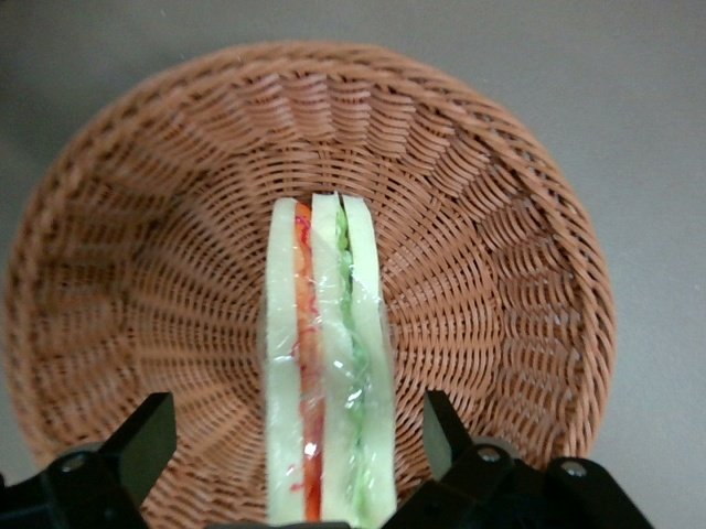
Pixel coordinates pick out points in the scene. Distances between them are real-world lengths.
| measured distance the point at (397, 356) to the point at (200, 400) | 121 mm |
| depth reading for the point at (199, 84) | 186 mm |
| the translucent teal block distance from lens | translucent teal block not visible |
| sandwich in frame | true |
